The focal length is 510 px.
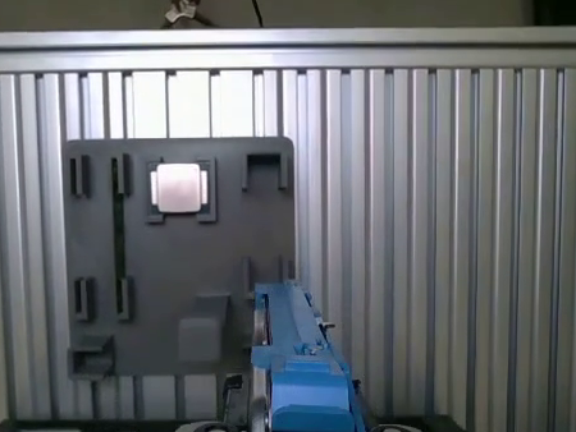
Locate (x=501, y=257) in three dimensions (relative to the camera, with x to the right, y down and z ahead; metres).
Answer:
(0.198, 0.039, 0.485)

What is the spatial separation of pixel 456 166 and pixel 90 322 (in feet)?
1.196

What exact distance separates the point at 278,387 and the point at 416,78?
16.18 inches

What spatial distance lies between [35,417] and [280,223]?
0.952ft

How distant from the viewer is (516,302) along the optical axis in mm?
486

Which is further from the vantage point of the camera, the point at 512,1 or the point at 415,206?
the point at 512,1

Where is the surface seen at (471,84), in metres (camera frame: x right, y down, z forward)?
(0.168, -0.120, 0.487)

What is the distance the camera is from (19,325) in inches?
17.45

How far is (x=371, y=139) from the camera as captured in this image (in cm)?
47.4

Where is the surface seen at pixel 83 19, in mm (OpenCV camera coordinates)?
(-485, -466, 1195)

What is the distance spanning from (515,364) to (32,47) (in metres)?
0.533

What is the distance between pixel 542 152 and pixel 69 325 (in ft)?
1.517

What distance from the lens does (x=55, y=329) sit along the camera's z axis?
0.446 metres

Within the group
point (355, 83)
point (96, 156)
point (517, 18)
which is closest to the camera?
point (96, 156)

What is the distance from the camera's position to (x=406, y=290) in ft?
1.559

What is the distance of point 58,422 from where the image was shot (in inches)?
17.31

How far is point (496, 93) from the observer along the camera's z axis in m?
0.489

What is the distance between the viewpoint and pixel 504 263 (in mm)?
485

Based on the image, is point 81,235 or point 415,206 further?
point 415,206

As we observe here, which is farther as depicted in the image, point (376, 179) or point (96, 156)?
point (376, 179)

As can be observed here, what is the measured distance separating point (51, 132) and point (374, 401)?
0.387 m

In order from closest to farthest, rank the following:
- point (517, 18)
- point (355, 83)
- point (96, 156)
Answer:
1. point (96, 156)
2. point (355, 83)
3. point (517, 18)

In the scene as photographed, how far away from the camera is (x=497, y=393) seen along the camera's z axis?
0.484 meters
